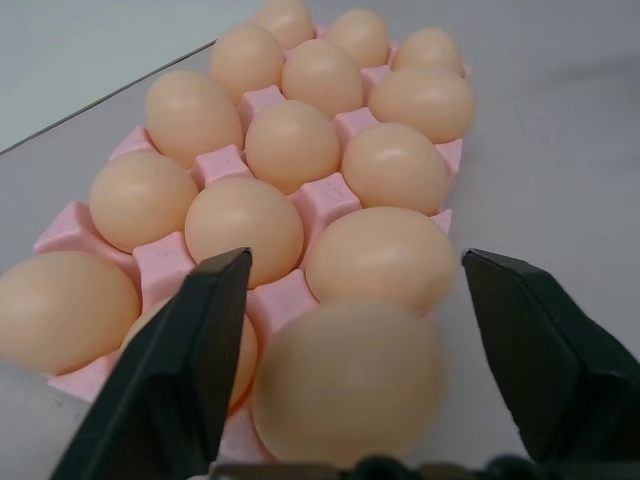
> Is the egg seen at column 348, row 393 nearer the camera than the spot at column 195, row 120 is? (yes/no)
yes
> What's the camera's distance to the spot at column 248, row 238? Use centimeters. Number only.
12.6
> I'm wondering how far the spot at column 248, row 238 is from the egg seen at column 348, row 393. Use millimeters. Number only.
61
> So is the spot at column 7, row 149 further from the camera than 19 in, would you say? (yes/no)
no
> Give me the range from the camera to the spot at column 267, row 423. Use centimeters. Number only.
9.0
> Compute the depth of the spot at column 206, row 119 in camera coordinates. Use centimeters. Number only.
16.1
